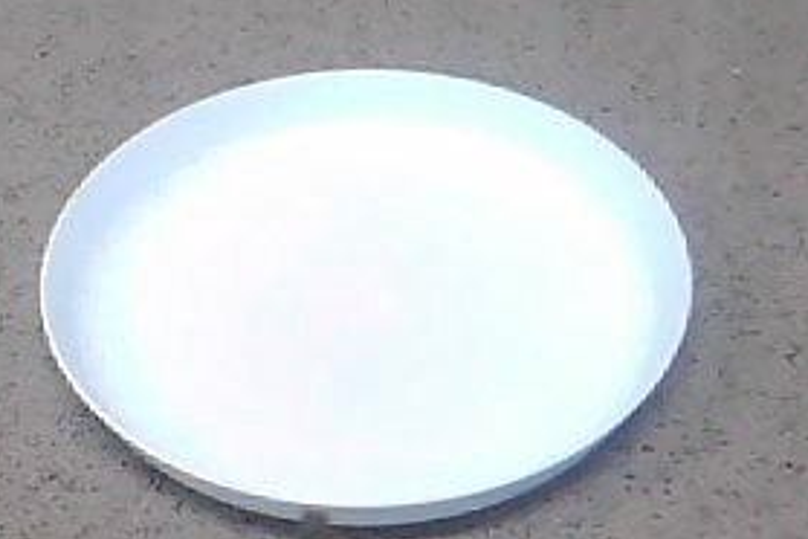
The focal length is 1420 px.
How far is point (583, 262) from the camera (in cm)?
42.8
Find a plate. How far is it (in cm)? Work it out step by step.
Location: (354, 297)
Edges: (41, 297), (690, 297)
Apparent span = 690 - 41 = 649 px
Real span: about 18.1 cm
Distance = focal length * real span / apparent span = 1420 * 18.1 / 649 = 39.6 cm
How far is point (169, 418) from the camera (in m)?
0.389
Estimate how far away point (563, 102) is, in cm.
49.2
